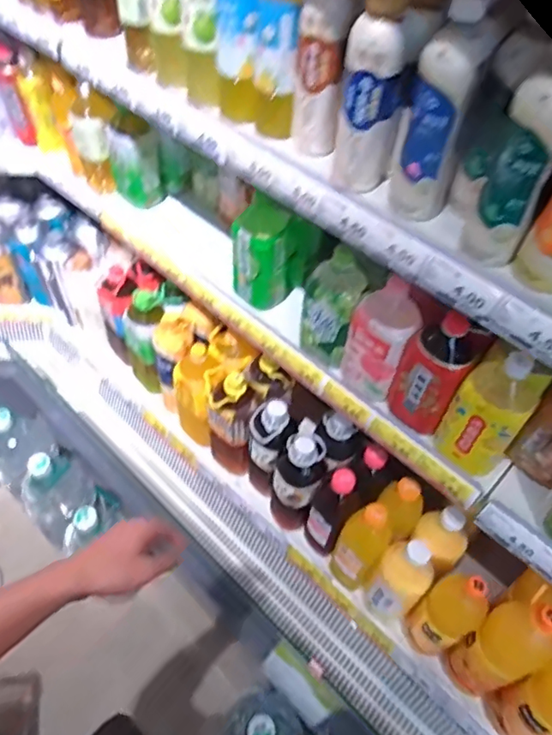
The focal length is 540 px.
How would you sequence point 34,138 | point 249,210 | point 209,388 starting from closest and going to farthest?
point 249,210
point 209,388
point 34,138

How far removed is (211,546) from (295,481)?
41.6 centimetres

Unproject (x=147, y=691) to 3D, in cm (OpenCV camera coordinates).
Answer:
(-33.0, 83.5, 138.5)

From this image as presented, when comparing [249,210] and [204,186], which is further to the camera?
[204,186]

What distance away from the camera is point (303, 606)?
3.896 feet

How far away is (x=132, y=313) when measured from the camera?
1243 mm

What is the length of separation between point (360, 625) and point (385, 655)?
0.235ft

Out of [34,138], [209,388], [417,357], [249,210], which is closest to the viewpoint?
[417,357]

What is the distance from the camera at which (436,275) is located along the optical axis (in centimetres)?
60.6

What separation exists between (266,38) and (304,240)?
1.192 feet

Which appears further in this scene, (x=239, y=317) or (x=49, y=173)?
(x=49, y=173)

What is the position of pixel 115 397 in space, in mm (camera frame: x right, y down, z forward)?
(-445, 84, 1489)

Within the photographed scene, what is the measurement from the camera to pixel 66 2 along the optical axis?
0.932 m

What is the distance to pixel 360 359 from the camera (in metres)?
0.820

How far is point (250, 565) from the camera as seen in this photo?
1.245 meters

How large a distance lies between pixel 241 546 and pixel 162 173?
0.864 metres

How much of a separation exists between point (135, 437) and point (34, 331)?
1.638 feet

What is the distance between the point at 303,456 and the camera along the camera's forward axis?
99.4 cm

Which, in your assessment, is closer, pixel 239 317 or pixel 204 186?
pixel 239 317

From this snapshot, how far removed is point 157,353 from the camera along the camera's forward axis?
1.191 metres

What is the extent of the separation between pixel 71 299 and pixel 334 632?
1.034m

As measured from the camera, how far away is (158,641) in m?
1.445

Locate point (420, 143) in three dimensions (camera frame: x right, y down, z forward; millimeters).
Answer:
(153, -237, 568)
